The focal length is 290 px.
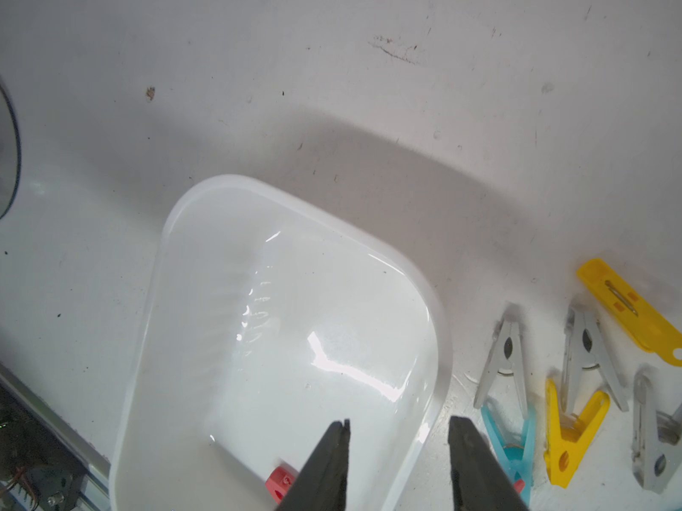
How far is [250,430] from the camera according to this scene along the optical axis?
23.6 cm

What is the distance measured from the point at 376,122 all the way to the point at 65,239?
314 millimetres

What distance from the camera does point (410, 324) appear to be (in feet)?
0.602

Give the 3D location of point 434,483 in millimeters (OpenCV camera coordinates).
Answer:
(63, 144, 185)

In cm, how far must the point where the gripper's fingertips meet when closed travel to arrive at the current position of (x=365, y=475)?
14.1

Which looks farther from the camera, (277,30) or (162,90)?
(162,90)

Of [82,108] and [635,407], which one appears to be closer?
[635,407]

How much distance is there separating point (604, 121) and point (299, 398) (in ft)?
0.833

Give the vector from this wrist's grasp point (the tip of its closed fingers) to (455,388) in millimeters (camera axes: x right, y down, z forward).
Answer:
(60, 28, 84)

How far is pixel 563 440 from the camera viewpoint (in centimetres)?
15.0

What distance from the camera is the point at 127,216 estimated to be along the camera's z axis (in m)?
0.271

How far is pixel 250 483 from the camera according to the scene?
0.237 metres

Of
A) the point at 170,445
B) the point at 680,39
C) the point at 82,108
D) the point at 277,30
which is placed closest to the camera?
the point at 680,39

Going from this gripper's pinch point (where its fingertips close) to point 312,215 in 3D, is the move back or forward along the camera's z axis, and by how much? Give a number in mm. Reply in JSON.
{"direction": "forward", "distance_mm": 59}

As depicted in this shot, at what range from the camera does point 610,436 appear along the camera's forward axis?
14.8cm

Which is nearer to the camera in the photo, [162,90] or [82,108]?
[162,90]

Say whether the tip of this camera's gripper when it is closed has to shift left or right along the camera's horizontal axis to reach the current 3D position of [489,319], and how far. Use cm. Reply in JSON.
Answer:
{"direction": "right", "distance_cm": 7.8}

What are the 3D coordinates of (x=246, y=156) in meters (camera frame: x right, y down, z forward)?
(-0.069, -0.068, 0.224)

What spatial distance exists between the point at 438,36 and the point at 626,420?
238 mm

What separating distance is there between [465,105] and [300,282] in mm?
153

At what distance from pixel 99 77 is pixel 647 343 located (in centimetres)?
43.2

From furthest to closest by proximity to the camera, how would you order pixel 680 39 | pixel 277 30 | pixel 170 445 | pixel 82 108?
pixel 82 108 > pixel 170 445 > pixel 277 30 > pixel 680 39

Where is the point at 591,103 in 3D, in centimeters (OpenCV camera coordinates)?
(13.8, -7.8, 14.5)

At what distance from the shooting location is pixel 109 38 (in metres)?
0.266

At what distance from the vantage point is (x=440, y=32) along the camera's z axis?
17.1cm

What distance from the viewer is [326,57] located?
19.8 cm

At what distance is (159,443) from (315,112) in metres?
0.252
